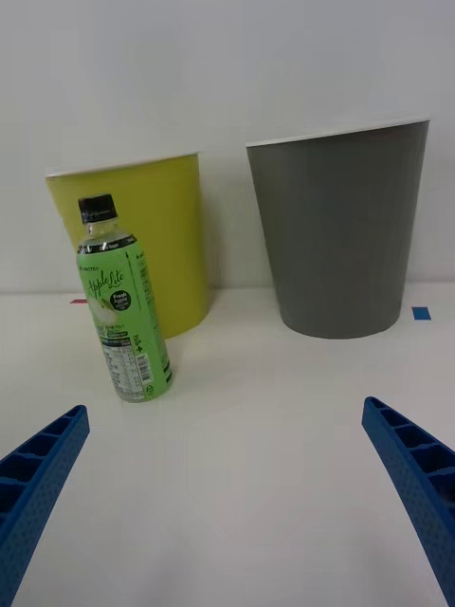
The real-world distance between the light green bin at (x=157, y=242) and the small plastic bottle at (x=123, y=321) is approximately 14.1 centimeters.
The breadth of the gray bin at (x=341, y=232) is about 16.9 centimeters.
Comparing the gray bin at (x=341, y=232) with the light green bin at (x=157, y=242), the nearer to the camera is the gray bin.
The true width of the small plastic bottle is 5.9 centimeters.
